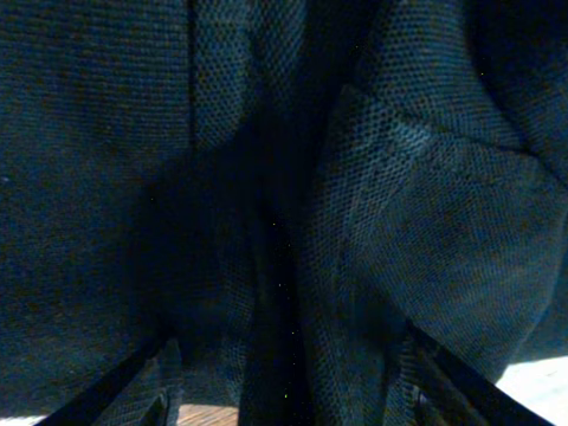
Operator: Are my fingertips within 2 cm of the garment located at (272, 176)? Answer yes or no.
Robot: no
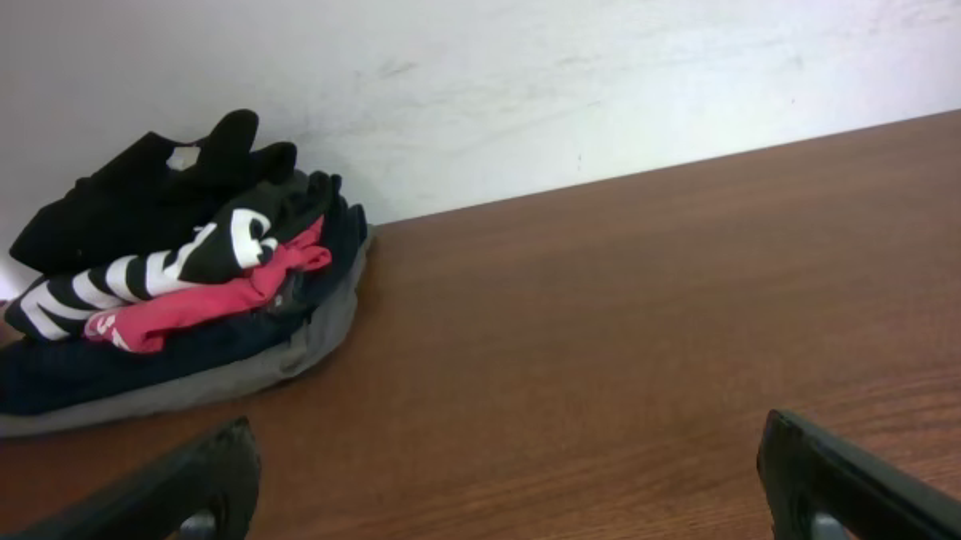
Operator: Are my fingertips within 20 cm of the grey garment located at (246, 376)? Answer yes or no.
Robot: no
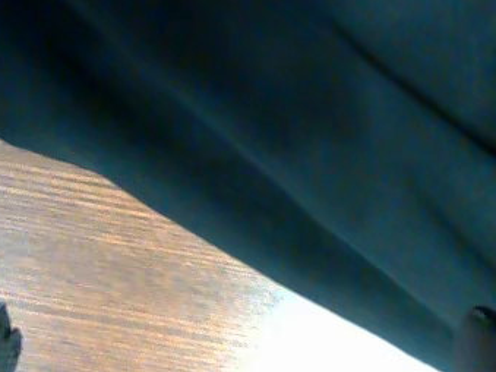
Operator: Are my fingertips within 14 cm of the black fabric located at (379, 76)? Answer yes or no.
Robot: yes
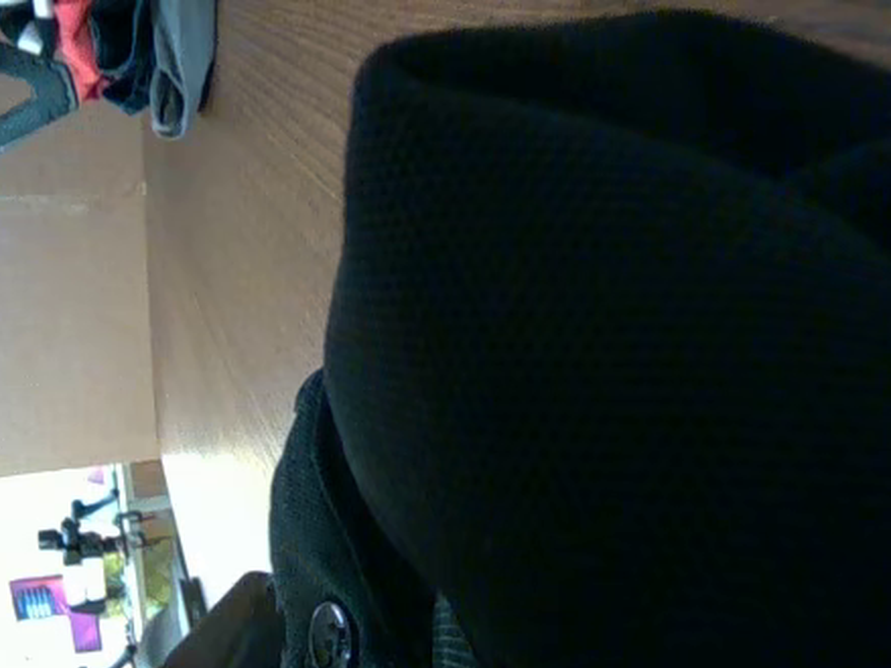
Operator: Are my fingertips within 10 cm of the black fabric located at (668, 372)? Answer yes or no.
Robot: yes
